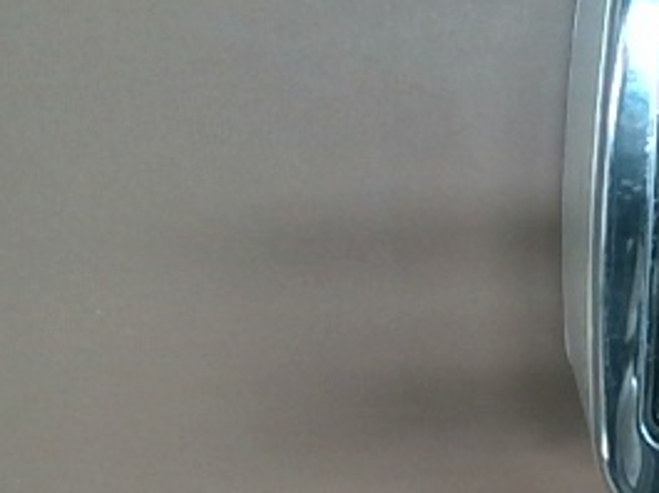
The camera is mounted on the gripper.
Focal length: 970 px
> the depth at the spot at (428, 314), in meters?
0.537 m.
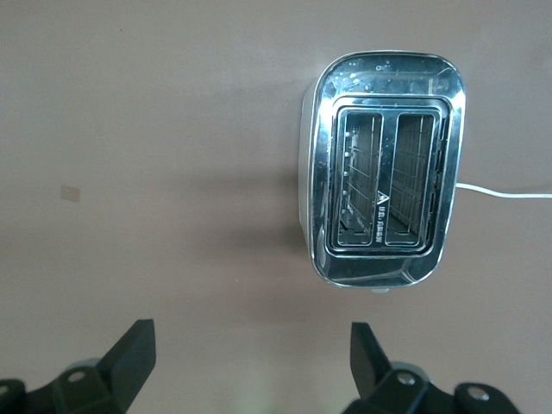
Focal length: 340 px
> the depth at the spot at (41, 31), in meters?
0.472 m.
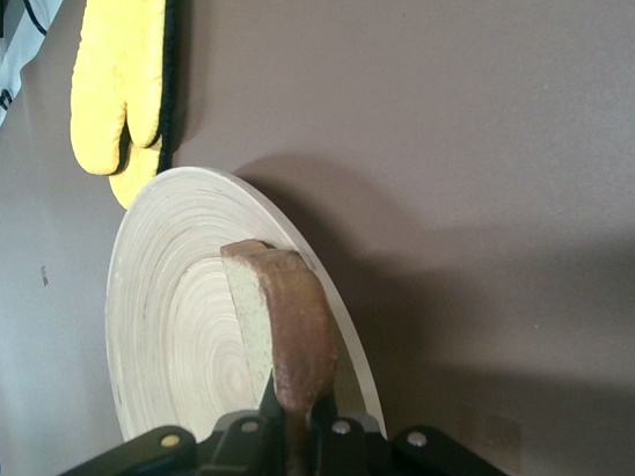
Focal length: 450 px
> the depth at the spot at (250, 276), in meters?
0.188 m.
